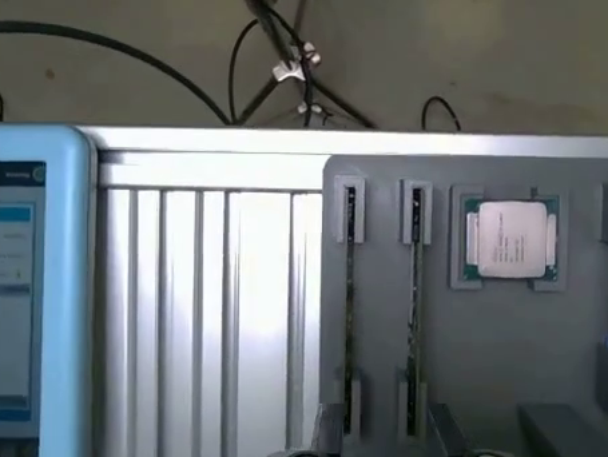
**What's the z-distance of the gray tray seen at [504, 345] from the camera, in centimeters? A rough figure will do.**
That's 30 cm.

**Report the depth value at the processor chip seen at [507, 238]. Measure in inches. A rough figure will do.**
11 in or so.

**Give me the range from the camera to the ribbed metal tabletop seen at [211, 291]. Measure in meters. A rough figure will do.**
I'd estimate 0.32 m.

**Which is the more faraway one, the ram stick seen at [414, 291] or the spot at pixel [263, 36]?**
The spot at pixel [263, 36] is further.

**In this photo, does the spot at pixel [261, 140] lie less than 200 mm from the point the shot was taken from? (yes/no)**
No.

